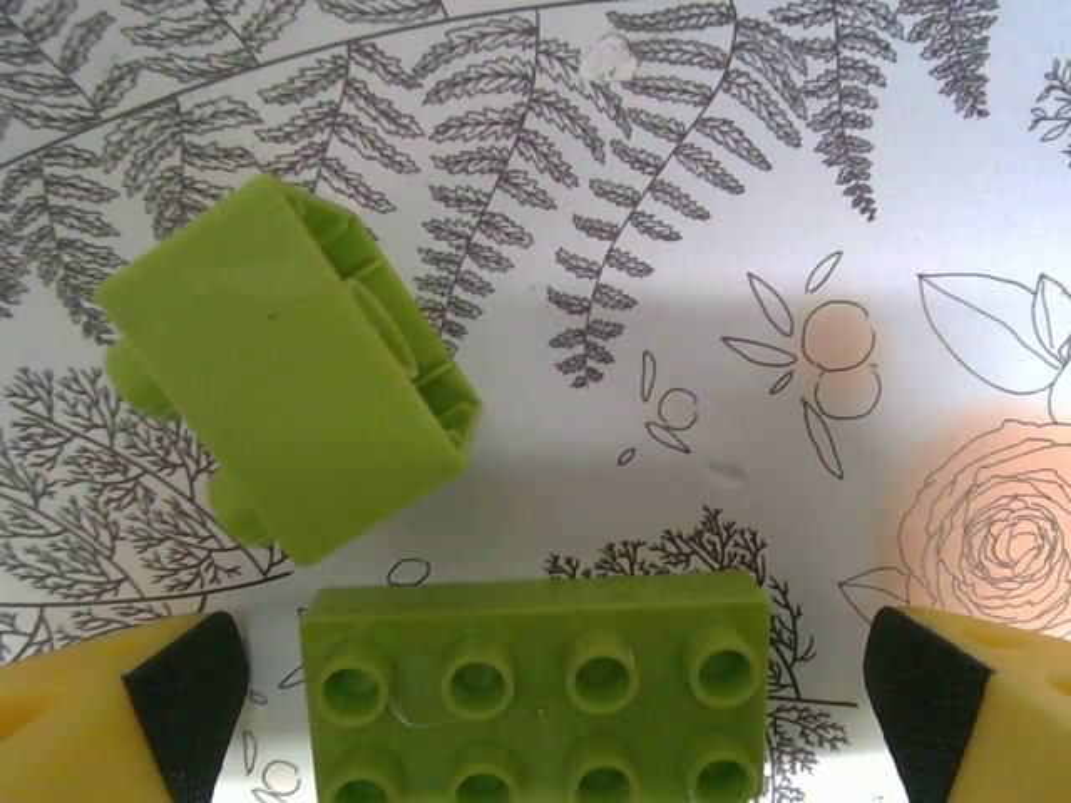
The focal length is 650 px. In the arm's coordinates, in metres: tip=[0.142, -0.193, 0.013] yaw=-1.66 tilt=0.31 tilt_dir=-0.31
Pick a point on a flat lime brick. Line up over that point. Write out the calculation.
Flat lime brick: at (536, 661)
Going straight down, the gripper lands at: (553, 640)
Error right in the image ≈ -0.003 m
Error up in the image ≈ 0.001 m
Image right, in the arm's axes = (cos(yaw), sin(yaw)) = (cos(-1.66), sin(-1.66)) = (-0.089, -0.996)
Image up, in the arm's axes = (-sin(yaw), cos(yaw)) = (0.996, -0.089)
Move = error right * image right + error up * image up = -0.003 * (-0.089, -0.996) + 0.001 * (0.996, -0.089) = (0.001, 0.003) m
Goal = tip + move = (0.142, -0.193) + (0.001, 0.003) = (0.143, -0.190) m
Distance to move = sqrt(0.001^2 + 0.003^2) = 0.003 m
Lined up before moving (within 0.02 m)? 0.003 < 0.02, so yes
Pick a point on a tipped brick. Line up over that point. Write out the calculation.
Tipped brick: at (285, 393)
Going straight down, the gripper lands at: (553, 640)
Error right in the image ≈ -0.026 m
Error up in the image ≈ 0.040 m
Image right, in the arm's axes = (cos(yaw), sin(yaw)) = (cos(-1.66), sin(-1.66)) = (-0.089, -0.996)
Image up, in the arm's axes = (-sin(yaw), cos(yaw)) = (0.996, -0.089)
Move = error right * image right + error up * image up = -0.026 * (-0.089, -0.996) + 0.040 * (0.996, -0.089) = (0.042, 0.022) m
Goal = tip + move = (0.142, -0.193) + (0.042, 0.022) = (0.184, -0.171) m
Distance to move = sqrt(0.042^2 + 0.022^2) = 0.047 m
Lined up before moving (within 0.02 m)? 0.047 >= 0.02, so no
